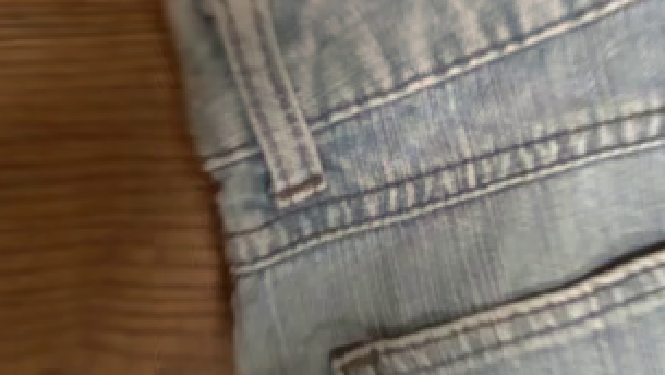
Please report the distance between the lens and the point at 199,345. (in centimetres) 17.8
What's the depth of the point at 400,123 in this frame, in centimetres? 17.5
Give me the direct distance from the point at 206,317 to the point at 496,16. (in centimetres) 10.3
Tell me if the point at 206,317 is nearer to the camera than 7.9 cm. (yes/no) No
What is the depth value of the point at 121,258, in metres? 0.174
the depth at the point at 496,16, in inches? 6.8
